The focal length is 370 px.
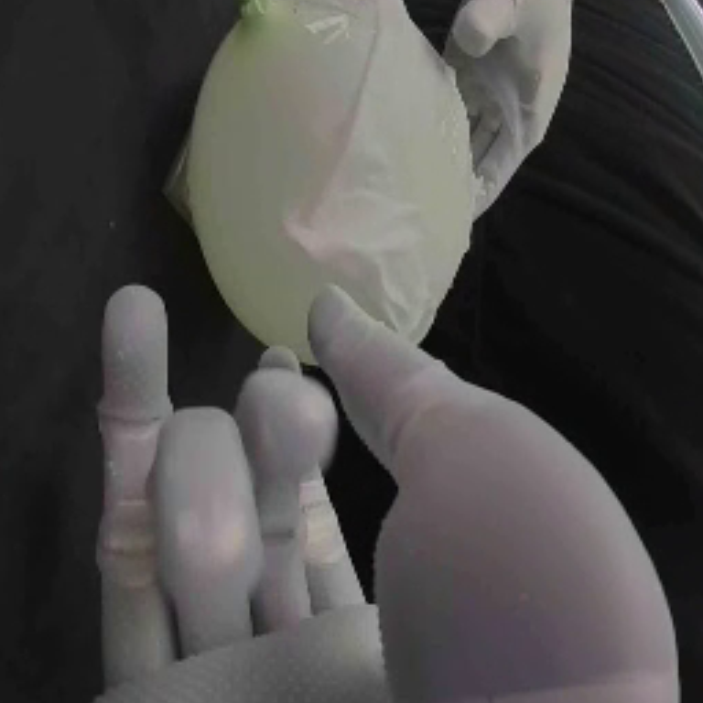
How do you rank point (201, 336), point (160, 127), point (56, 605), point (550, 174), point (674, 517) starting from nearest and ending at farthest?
1. point (56, 605)
2. point (160, 127)
3. point (201, 336)
4. point (674, 517)
5. point (550, 174)

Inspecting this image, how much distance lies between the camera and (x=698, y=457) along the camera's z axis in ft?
2.282

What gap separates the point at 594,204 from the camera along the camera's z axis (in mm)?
923

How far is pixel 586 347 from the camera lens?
795mm

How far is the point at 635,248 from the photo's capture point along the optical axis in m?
0.882

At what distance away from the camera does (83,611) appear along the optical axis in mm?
127

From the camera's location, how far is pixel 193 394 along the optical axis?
232mm

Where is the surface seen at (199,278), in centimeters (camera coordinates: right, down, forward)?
(-9.4, -3.8, 22.1)

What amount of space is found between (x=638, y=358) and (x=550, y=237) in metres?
0.344

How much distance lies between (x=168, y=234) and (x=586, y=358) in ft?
2.942

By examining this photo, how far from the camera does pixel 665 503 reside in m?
0.670

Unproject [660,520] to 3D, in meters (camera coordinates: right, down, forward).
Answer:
(0.756, 0.298, 0.660)

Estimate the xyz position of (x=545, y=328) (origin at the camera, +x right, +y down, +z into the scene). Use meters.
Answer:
(0.459, -0.058, 0.813)

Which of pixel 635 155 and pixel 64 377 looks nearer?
pixel 64 377

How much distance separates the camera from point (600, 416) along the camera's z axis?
2.444ft

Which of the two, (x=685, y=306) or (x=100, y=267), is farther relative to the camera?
(x=685, y=306)

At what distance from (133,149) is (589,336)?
3.105 ft

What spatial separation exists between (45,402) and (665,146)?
172.8 centimetres

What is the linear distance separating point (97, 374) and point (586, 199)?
1173 millimetres

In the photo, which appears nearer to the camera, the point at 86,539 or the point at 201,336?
the point at 86,539

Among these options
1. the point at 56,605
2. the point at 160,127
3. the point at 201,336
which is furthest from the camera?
the point at 201,336

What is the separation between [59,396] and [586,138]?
1379mm

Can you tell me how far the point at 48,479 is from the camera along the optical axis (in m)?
0.113
